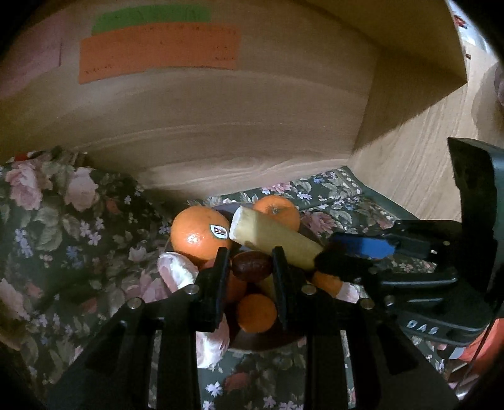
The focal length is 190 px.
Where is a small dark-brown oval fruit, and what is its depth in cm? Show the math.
Location: (252, 266)
Opposite edges: (252, 250), (252, 283)
Apparent size = 283 - 250 = 33 px
Actual size ≈ 2.1 cm
Distance = focal length × actual size / apparent size = 190 × 2.1 / 33 = 12.1 cm
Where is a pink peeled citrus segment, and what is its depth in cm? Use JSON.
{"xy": [175, 273], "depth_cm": 13.8}
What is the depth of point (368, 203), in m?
0.364
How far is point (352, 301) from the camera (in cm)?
18.9
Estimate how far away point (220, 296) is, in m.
0.078
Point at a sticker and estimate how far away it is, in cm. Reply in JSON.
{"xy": [219, 231], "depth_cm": 18.1}
